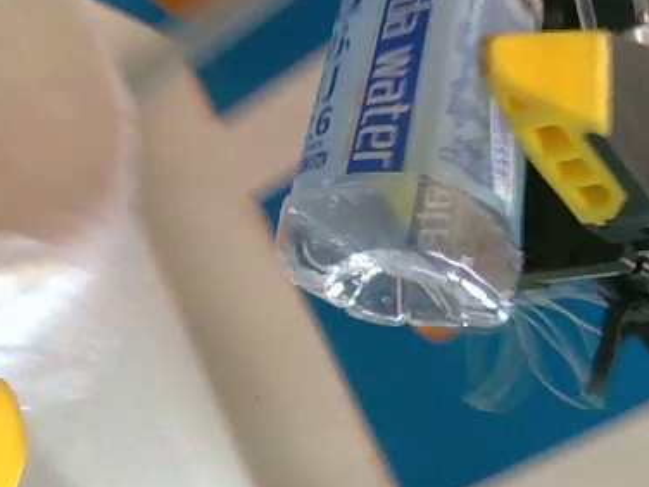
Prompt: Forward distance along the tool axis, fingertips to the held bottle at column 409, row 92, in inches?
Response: 3.8

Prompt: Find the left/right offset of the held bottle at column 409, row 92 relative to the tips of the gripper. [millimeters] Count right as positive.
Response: 13

